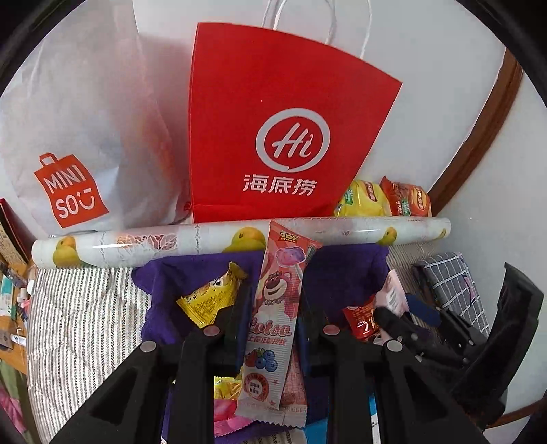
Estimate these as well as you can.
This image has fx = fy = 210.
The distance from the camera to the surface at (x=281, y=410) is 7 cm.
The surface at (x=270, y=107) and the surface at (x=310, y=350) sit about 19 cm from each other.
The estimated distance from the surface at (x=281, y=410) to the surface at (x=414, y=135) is 52 cm.
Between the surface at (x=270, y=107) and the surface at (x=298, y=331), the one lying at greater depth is the surface at (x=270, y=107).
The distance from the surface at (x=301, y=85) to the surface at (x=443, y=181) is 60 cm.
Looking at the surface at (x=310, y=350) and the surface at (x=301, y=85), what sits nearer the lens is the surface at (x=310, y=350).
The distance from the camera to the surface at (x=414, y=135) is 34 cm.
